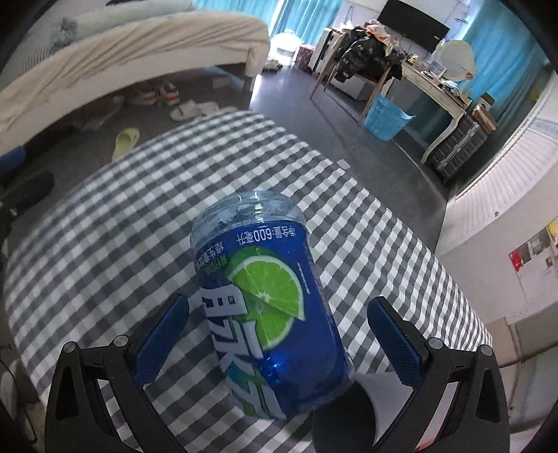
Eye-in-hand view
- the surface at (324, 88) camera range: 179.7 cm
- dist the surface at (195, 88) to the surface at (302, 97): 86.8 cm
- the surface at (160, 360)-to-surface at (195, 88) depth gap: 113.0 cm
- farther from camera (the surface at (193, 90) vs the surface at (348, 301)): the surface at (193, 90)
